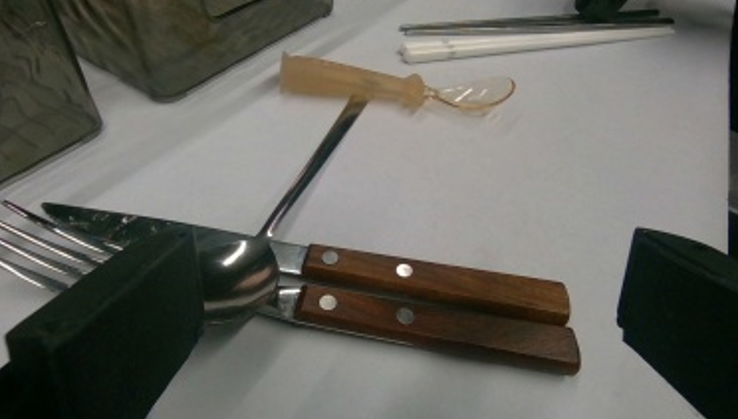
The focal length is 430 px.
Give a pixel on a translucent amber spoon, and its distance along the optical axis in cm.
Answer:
(387, 80), 23.9 cm

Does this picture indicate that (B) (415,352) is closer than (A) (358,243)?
Yes

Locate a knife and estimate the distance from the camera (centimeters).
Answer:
[427, 282], 15.5 centimeters

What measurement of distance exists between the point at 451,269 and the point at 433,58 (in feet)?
0.56

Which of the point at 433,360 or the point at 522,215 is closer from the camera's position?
the point at 433,360

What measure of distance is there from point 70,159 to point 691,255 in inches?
8.70

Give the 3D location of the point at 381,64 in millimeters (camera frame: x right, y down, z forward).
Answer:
(8, -91, 270)

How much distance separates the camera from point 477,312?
5.93 inches

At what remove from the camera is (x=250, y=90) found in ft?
0.78

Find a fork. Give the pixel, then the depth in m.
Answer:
(70,255), 0.153 m

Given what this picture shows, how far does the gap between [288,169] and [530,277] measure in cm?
11.6

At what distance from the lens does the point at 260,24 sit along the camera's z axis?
246mm

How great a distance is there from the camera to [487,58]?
29.2 centimetres

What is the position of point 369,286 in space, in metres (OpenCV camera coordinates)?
(0.000, 0.028, 0.155)

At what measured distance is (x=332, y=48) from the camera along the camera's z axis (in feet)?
0.90

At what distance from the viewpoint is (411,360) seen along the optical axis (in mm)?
148

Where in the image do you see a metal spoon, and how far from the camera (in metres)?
(237, 273), 0.135 metres

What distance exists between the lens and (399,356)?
0.15 meters

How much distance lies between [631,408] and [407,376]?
78 mm

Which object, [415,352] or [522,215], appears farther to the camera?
[522,215]

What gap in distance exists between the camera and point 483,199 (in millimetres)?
203
